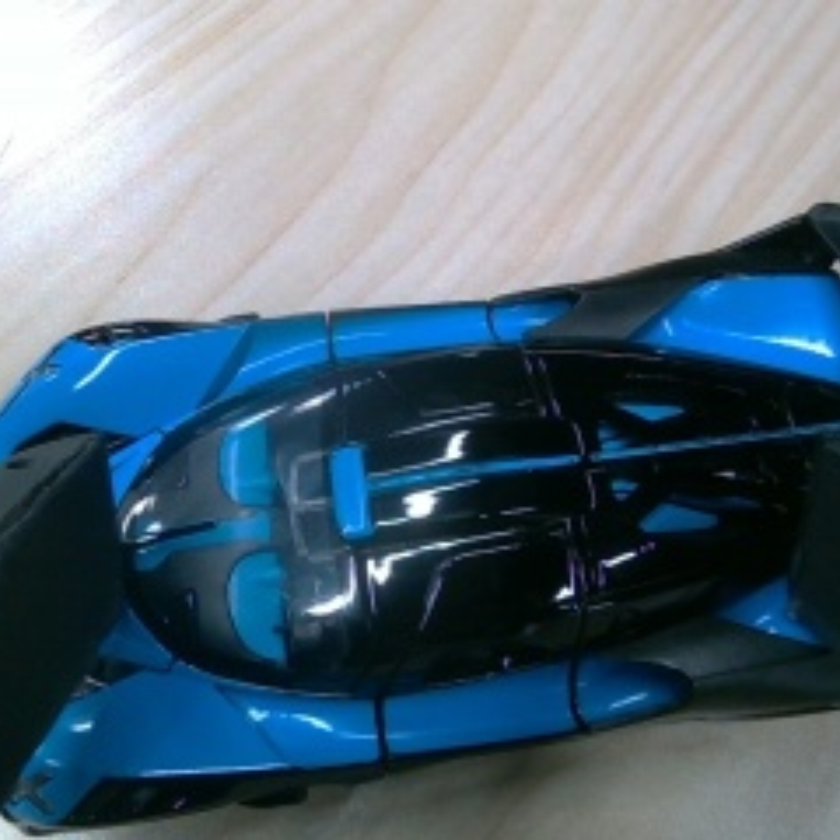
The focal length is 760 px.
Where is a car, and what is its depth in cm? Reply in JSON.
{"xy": [460, 498], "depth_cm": 9.2}
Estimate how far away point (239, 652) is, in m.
0.095
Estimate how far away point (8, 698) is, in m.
0.067
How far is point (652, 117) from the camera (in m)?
0.163
